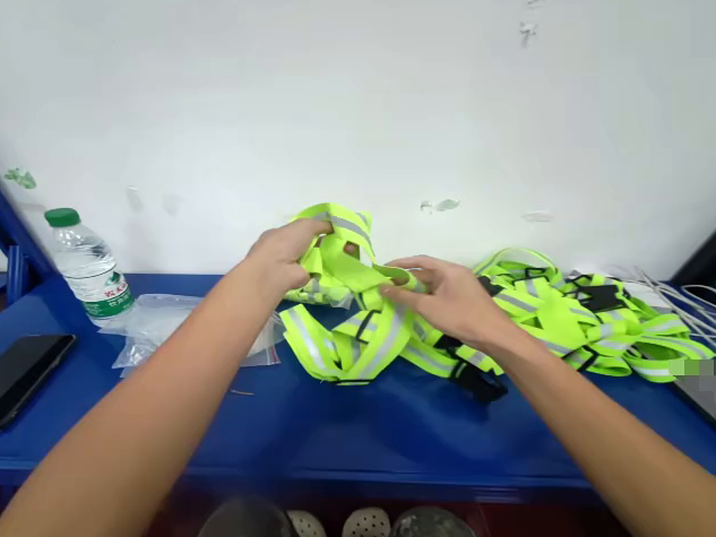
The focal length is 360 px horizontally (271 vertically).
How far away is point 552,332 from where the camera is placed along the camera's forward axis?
1.553ft

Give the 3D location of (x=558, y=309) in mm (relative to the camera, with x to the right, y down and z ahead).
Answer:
(245, 68, 486)

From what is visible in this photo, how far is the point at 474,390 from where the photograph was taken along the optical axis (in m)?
0.423

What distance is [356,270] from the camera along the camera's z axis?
1.095 feet

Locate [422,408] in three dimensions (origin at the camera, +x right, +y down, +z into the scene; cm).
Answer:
(8.0, 24.3, 48.6)

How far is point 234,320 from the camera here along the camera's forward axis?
24.3 centimetres

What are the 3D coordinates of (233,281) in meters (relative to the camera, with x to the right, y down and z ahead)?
(-0.096, 0.013, 0.259)

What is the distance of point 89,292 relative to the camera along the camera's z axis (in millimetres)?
411

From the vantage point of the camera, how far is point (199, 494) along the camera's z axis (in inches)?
22.70

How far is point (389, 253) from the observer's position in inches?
33.46

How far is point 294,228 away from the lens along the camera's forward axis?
302 millimetres

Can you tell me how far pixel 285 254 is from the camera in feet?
0.935
